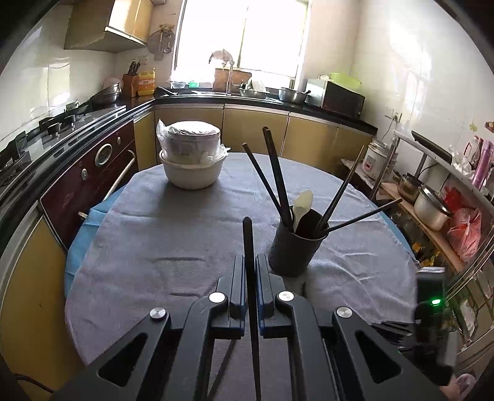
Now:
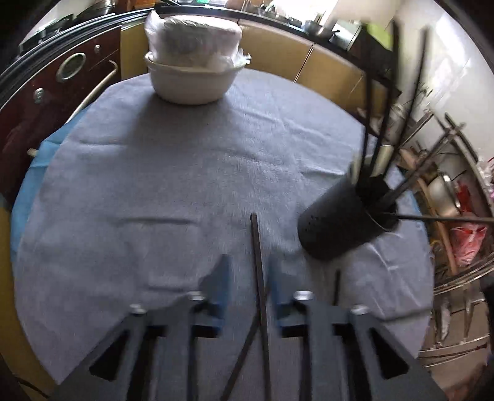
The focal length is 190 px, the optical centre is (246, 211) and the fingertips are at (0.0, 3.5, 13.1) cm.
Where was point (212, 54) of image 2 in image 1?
[202, 153]
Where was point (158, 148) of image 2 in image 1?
[176, 219]
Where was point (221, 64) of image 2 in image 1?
[208, 161]
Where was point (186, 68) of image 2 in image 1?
[186, 166]
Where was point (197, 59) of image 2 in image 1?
[193, 158]
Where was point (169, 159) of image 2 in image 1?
[183, 225]
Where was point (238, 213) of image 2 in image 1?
[228, 253]
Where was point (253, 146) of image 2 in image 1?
[238, 213]
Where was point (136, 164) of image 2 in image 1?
[161, 227]
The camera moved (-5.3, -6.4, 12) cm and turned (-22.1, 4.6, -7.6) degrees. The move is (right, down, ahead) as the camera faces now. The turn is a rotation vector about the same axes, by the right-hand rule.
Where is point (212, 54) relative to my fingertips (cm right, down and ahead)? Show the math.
Same point in image 1: (202, 153)
Lens distortion: too large to triangulate
Depth by eye: about 19.6 cm
Right of the camera: about -4.8 cm
Down from the camera: about -22.2 cm
Offset = (right, down, depth) - fingertips = (-4.8, -22.2, 19.6) - (0.0, 3.5, 13.1) = (-4.8, -25.7, 6.5) cm
Is that point where the fingertips would close? no
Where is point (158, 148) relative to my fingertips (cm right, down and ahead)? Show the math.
Same point in image 1: (176, 219)
Lens distortion: too large to triangulate
Depth by eye: about 22.0 cm
Right of the camera: about -11.5 cm
Down from the camera: about -8.2 cm
Offset = (right, down, depth) - fingertips = (-11.5, -8.2, 22.0) - (0.0, 3.5, 13.1) = (-11.5, -11.7, 8.9) cm
Is that point where the fingertips would close? no
